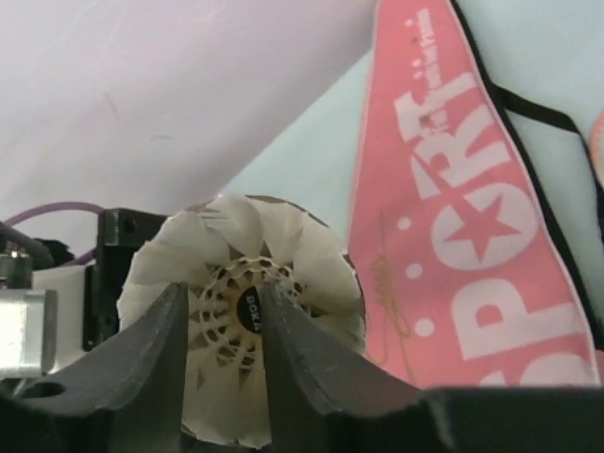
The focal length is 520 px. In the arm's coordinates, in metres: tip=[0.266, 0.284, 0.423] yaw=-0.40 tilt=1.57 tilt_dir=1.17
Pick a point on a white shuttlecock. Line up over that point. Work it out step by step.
White shuttlecock: pixel (227, 246)
Going straight down, the gripper lands at: (243, 304)
Error right in the image ≈ 0.001 m
Error up in the image ≈ 0.015 m
Image right, in the arm's axes = (cos(yaw), sin(yaw)) = (cos(-0.40), sin(-0.40)) = (0.921, -0.389)
Image up, in the arm's axes = (-sin(yaw), cos(yaw)) = (0.389, 0.921)
Move = error right × image right + error up × image up = 0.001 × (0.921, -0.389) + 0.015 × (0.389, 0.921) = (0.007, 0.013) m
New position = tip + move = (0.266, 0.284) + (0.007, 0.013) = (0.273, 0.297) m
Distance to move = √(0.007² + 0.013²) = 0.015 m
Already lined up (within 0.02 m)? 0.015 < 0.02, so yes
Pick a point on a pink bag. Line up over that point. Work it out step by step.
Pink bag: pixel (475, 296)
Going straight down, the gripper lands at: (243, 304)
Error right in the image ≈ 0.018 m
Error up in the image ≈ 0.183 m
Image right, in the arm's axes = (cos(yaw), sin(yaw)) = (cos(-0.40), sin(-0.40)) = (0.921, -0.389)
Image up, in the arm's axes = (-sin(yaw), cos(yaw)) = (0.389, 0.921)
Move = error right × image right + error up × image up = 0.018 × (0.921, -0.389) + 0.183 × (0.389, 0.921) = (0.088, 0.162) m
New position = tip + move = (0.266, 0.284) + (0.088, 0.162) = (0.354, 0.446) m
Distance to move = √(0.088² + 0.162²) = 0.184 m
Already lined up (within 0.02 m)? 0.184 ≥ 0.02, so no
